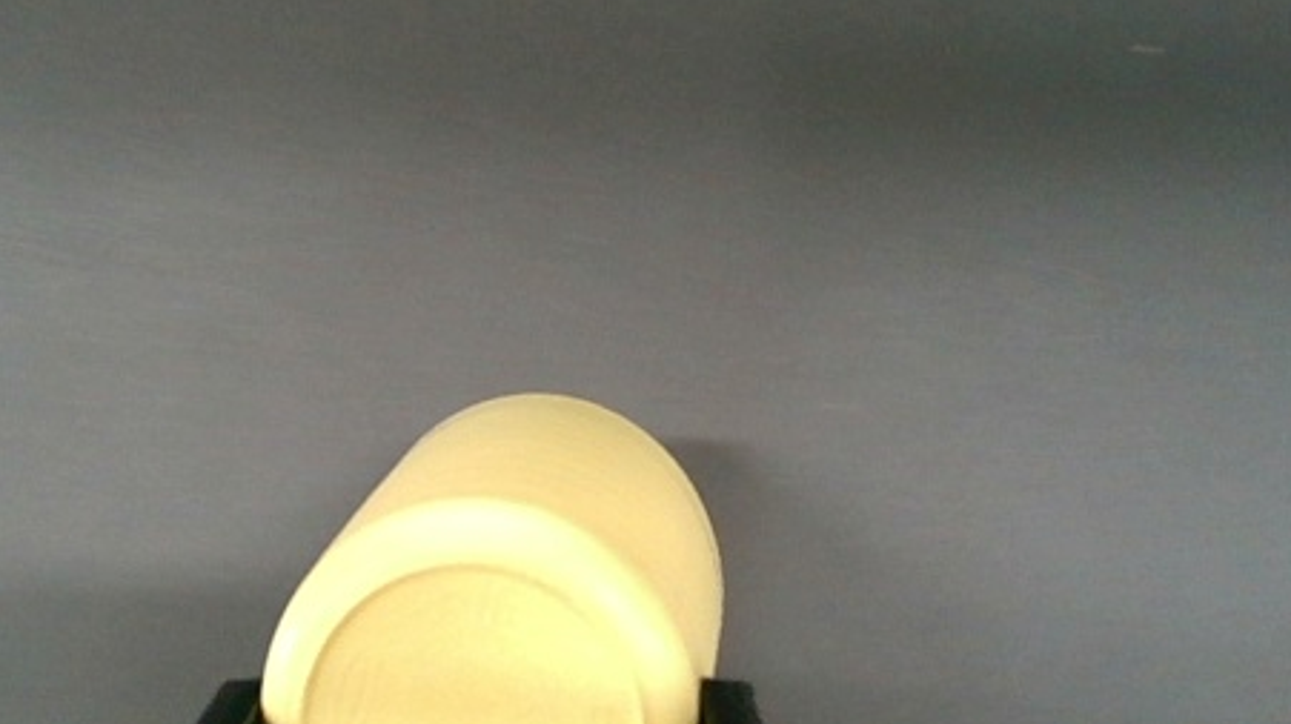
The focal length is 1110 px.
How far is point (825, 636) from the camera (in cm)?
25.8
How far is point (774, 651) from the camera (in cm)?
25.9
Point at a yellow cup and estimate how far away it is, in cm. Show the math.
Location: (490, 656)
Opposite edges: (282, 619), (696, 711)
Size in the image = √((696 - 282)² + (711 - 619)²) = 424 px
Physical size ≈ 5.5 cm
Depth = focal length × physical size / size in the image = 1110 × 5.5 / 424 = 14.4 cm
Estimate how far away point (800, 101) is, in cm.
26.6
